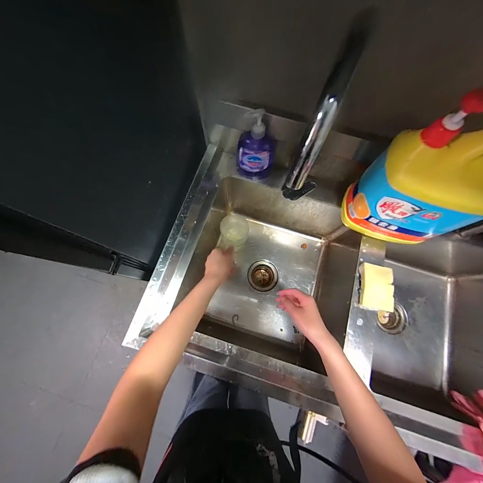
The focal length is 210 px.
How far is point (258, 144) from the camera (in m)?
0.485
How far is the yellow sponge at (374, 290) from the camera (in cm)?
49.8
